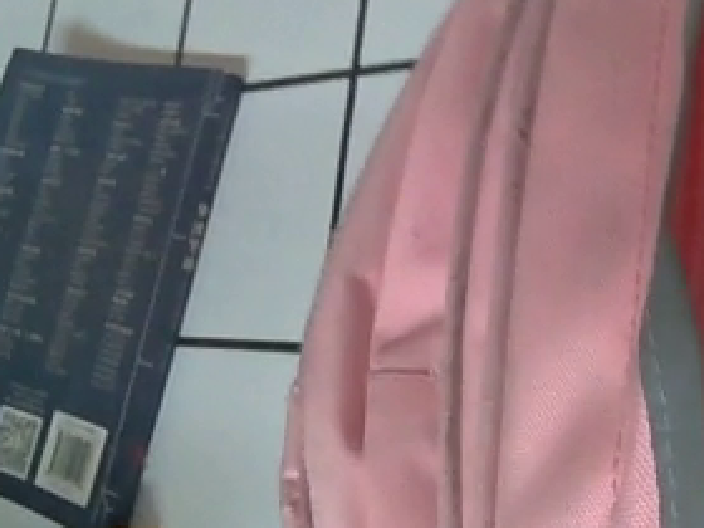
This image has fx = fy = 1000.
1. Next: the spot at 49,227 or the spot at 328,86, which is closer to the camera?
The spot at 328,86
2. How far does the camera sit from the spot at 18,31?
0.518 m
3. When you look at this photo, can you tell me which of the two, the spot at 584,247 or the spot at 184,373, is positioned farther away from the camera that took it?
The spot at 184,373
